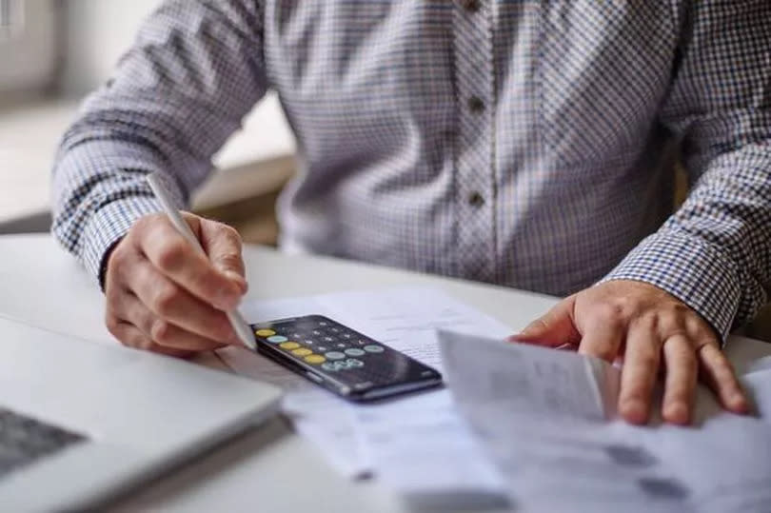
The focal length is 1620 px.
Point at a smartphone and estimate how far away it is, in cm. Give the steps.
Location: (341, 359)
Opposite edges: (251, 326), (438, 384)
Size in pixels = sqrt((438 - 251)**2 + (384 - 326)**2) = 196 px
Actual size ~ 12.3 cm
Distance = focal length * actual size / size in pixels = 1620 * 12.3 / 196 = 101.7 cm
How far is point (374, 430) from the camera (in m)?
0.922
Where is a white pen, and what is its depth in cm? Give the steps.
Location: (193, 240)
Opposite edges: (151, 173), (254, 348)
Size in pixels = sqrt((254 - 151)**2 + (348 - 173)**2) = 203 px
Actual size ~ 13.2 cm
Distance = focal length * actual size / size in pixels = 1620 * 13.2 / 203 = 105.3 cm
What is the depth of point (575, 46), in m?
1.344
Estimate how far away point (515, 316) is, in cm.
115.9
